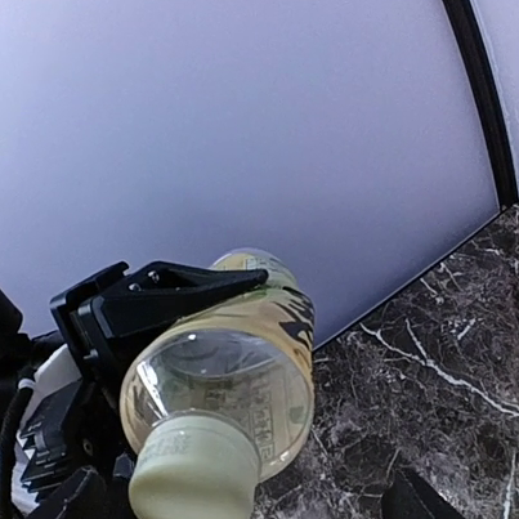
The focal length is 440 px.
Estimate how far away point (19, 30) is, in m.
0.391
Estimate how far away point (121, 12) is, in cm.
41.9
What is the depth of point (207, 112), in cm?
50.0
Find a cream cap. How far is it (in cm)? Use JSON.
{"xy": [196, 475], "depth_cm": 8.9}
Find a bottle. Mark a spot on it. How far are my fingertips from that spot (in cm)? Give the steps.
Where the fingertips would meet: pixel (247, 494), depth ≈ 9.4 cm
Bottle: pixel (215, 397), depth ≈ 13.0 cm
Ahead = object depth − fingertip depth = 13.0 − 9.4 = 3.6 cm
Right of the fingertips ≈ -0.9 cm
Down from the fingertips ≈ -1.3 cm
Total distance = √(ahead² + right² + down²) = √(3.6² + (-0.9)² + (-1.3)²) = 3.9 cm
